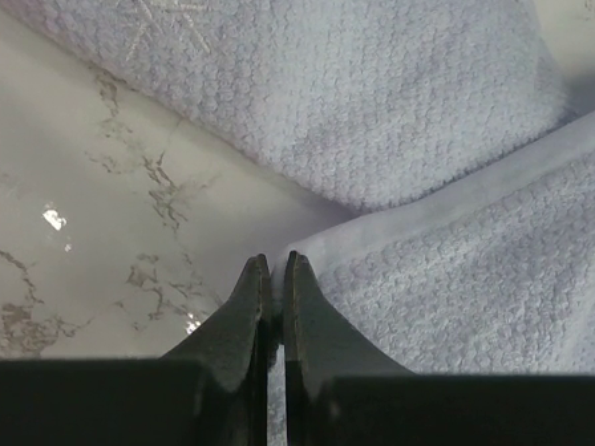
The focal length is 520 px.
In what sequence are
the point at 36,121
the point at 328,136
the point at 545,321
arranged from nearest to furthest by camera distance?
the point at 36,121 → the point at 328,136 → the point at 545,321

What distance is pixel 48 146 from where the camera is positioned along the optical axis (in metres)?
0.15

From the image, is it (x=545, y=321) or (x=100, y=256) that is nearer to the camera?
(x=100, y=256)

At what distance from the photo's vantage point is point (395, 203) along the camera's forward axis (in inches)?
7.04

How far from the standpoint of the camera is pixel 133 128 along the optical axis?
156 mm

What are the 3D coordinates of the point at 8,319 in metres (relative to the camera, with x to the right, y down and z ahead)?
(-0.090, 0.030, 0.160)

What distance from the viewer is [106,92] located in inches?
5.94

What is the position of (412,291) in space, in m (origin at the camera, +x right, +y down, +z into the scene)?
(0.038, 0.023, 0.174)

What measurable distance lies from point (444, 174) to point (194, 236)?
8.8 cm

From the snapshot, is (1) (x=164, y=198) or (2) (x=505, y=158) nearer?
(1) (x=164, y=198)

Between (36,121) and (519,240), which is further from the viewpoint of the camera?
(519,240)

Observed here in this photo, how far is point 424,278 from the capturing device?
0.17 m

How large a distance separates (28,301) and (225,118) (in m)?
0.08

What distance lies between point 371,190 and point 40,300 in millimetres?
112

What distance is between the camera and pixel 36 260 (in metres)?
0.16

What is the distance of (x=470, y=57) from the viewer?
0.17 metres

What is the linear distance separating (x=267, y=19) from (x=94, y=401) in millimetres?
138

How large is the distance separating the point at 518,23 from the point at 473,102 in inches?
1.30

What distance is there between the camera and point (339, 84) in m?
0.16

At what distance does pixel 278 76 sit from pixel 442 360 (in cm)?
10.9

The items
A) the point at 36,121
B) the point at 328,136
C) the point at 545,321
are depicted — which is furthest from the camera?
the point at 545,321

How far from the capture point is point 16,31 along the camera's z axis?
5.48 inches

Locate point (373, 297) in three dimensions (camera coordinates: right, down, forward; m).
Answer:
(0.025, 0.024, 0.170)
